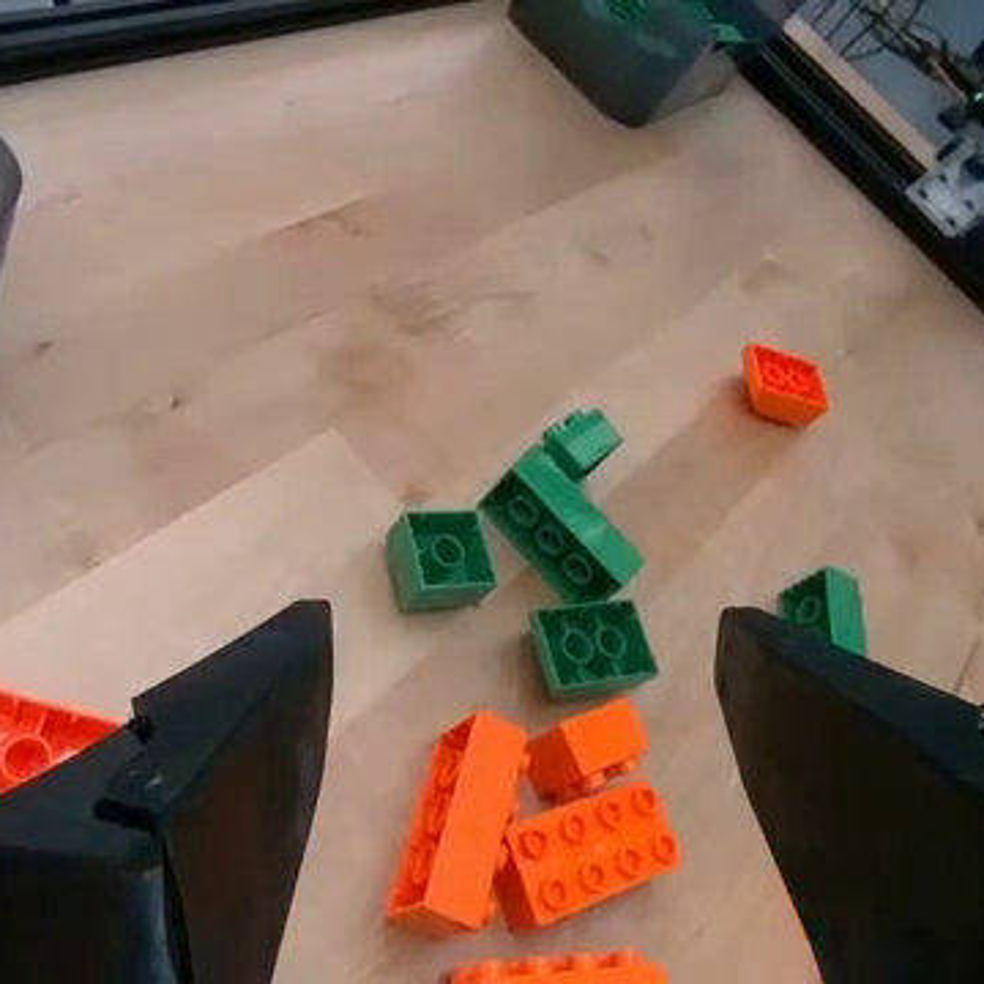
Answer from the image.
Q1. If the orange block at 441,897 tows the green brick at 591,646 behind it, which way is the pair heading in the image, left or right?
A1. Left

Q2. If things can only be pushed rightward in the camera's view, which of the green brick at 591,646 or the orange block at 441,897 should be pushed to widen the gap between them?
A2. The green brick

